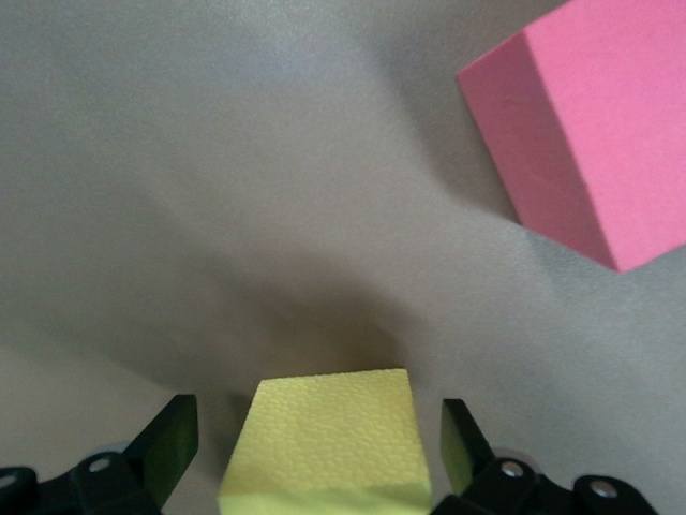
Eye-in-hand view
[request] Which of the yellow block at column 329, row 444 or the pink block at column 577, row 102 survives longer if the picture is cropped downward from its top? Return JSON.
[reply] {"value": "the yellow block"}
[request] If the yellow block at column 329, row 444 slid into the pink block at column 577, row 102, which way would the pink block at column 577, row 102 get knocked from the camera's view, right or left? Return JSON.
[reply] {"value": "right"}
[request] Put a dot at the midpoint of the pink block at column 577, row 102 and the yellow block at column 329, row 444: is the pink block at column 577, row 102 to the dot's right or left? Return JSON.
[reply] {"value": "right"}
